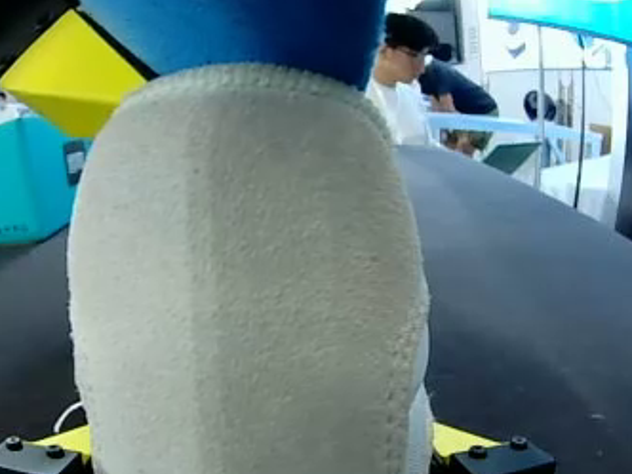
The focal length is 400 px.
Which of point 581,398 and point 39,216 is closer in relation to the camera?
point 581,398

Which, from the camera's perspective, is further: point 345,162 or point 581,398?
point 581,398

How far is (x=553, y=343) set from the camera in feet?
0.629

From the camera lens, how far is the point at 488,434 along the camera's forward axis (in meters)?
0.136

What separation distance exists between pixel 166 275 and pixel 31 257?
0.378 m

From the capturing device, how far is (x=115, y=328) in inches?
1.86

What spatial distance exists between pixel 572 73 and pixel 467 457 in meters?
3.989

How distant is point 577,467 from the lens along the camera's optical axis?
11.2 centimetres

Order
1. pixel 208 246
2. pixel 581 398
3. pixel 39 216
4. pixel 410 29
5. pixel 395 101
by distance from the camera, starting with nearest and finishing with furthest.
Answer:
1. pixel 208 246
2. pixel 581 398
3. pixel 39 216
4. pixel 410 29
5. pixel 395 101

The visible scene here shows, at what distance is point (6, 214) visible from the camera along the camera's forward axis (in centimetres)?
35.0

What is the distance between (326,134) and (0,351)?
0.802 feet

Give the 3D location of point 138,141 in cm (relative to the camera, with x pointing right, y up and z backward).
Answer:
(-2.2, 1.2, -4.6)

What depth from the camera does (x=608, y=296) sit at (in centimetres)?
23.9

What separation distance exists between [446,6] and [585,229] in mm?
5377

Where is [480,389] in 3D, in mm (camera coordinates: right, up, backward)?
(76, -67, -163)

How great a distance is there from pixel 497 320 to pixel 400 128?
123.0 centimetres

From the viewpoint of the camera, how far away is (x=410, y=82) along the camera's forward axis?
1.350 metres

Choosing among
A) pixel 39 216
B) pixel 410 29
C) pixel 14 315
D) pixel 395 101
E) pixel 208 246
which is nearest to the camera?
pixel 208 246

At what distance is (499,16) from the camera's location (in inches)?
44.00

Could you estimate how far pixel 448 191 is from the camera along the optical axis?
0.510 meters

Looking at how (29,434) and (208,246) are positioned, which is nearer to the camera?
(208,246)

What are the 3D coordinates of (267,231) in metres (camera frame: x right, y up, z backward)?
(-0.006, 0.001, -0.047)
